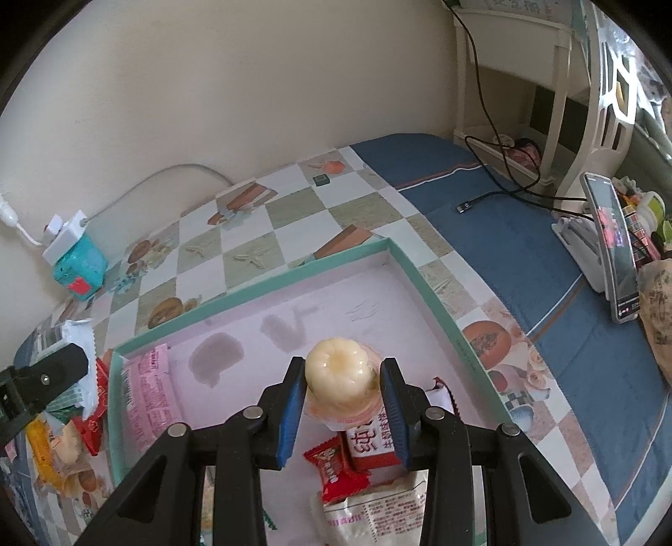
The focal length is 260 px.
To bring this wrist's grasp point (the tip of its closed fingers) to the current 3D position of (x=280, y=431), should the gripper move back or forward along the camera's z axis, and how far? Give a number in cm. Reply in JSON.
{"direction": "back", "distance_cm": 6.0}

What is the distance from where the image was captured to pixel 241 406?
17.3 centimetres

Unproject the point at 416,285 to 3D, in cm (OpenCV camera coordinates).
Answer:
(5.9, -0.8, 19.6)

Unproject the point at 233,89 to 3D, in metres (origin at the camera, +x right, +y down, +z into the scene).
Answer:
(-0.153, -0.294, 0.256)

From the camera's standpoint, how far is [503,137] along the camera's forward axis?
1.339ft

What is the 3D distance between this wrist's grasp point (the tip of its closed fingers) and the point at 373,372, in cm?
2.7

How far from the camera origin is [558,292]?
190 mm

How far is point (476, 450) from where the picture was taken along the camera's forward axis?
0.060 m

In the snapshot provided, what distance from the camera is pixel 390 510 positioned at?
0.108 metres

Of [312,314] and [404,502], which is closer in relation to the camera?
[404,502]

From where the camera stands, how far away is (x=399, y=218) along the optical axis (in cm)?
26.6

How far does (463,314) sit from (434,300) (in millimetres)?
41

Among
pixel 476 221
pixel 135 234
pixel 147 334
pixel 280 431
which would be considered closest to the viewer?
pixel 280 431

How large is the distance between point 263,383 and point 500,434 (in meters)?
0.164

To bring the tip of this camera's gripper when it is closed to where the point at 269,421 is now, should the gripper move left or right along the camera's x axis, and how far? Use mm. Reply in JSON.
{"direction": "left", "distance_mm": 23}

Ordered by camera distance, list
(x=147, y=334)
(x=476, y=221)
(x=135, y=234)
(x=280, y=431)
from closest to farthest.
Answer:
(x=280, y=431)
(x=147, y=334)
(x=476, y=221)
(x=135, y=234)

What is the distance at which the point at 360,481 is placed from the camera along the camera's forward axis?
0.390 ft

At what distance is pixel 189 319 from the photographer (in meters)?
0.199

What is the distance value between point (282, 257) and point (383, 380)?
188 millimetres

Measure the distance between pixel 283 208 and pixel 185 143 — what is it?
0.199m

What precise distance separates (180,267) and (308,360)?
0.263 m

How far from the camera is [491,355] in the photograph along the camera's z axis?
0.172 meters

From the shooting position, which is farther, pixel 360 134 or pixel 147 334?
pixel 360 134

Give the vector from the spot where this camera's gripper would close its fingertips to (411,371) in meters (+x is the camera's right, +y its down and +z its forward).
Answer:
(0.050, 0.017, 0.045)

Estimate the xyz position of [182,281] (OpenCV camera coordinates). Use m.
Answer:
(-0.185, -0.018, 0.263)

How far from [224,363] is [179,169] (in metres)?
0.314

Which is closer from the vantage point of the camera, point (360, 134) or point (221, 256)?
point (221, 256)
